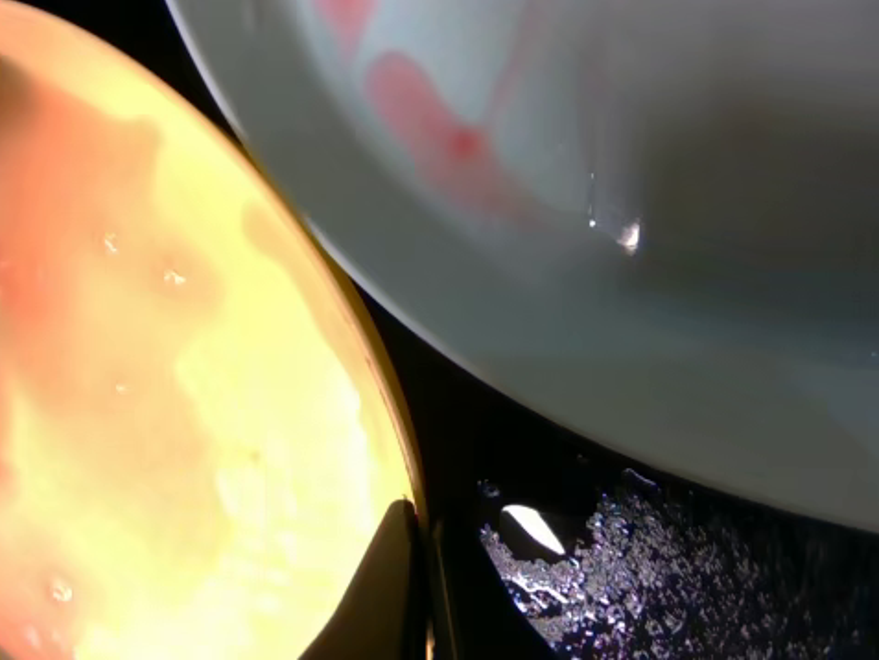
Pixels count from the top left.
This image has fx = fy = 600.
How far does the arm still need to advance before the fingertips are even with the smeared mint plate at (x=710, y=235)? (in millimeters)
About 10 millimeters along the axis.

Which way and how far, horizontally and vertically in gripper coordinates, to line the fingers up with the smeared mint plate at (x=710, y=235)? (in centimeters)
Move 4.3 centimeters right and 4.8 centimeters up.

